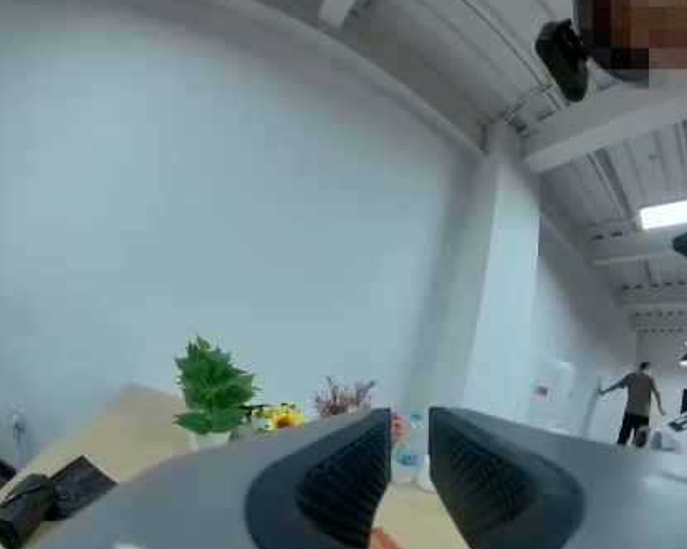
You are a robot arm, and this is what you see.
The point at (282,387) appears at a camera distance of 102 cm.
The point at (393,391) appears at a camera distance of 117 cm.
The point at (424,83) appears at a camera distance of 133 cm.
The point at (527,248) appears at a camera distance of 131 cm.
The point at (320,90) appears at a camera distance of 121 cm.
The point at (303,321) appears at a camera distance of 109 cm.
